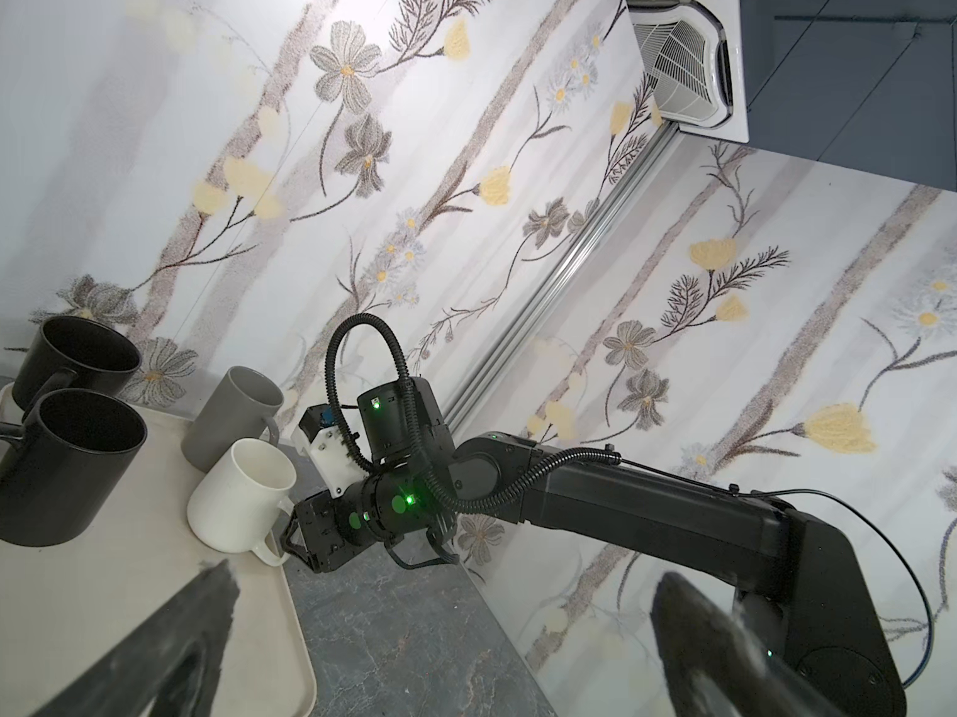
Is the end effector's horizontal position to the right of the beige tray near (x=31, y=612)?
Yes.

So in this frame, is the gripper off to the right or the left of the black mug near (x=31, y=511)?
right

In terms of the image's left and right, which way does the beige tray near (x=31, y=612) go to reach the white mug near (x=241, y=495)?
right

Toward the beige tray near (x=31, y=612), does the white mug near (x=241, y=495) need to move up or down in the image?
down

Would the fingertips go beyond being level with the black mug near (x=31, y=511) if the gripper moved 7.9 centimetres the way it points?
No.

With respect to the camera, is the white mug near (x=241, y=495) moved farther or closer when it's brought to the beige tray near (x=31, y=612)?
closer

